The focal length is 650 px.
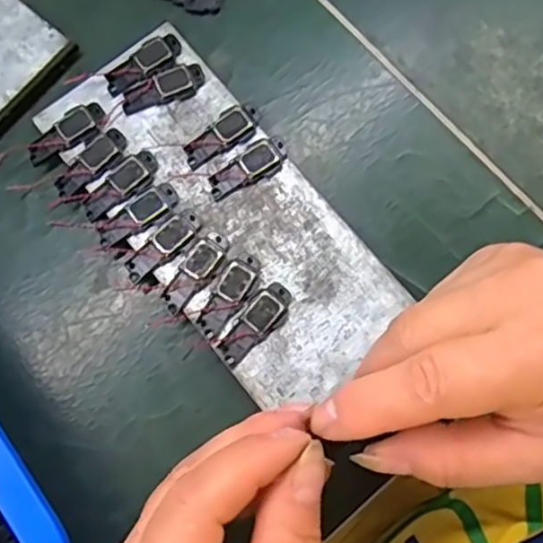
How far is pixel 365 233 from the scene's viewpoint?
0.291 m

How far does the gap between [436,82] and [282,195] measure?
0.309 feet

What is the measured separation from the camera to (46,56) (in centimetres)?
30.6

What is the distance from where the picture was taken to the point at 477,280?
20.6 centimetres

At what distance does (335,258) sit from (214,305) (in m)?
0.056

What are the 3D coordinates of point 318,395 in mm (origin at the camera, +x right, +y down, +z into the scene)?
(19, 51, 269)

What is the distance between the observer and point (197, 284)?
0.279 meters

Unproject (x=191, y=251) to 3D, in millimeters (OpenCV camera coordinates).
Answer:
(-34, -9, 281)

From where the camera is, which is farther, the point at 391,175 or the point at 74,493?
the point at 391,175

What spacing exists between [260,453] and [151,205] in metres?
0.132

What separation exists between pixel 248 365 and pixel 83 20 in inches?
7.53

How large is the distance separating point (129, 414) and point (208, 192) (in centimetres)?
10.2

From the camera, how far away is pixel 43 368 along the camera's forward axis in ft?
0.922

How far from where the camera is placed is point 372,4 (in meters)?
0.317

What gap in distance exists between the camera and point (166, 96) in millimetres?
299

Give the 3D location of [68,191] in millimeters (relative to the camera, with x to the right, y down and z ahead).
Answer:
(-90, -36, 290)

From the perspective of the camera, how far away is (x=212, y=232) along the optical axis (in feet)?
0.932

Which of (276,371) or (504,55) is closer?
(276,371)

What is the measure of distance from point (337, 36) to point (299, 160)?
0.067m

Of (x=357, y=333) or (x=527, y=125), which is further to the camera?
(x=527, y=125)

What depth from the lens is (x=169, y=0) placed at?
1.049ft
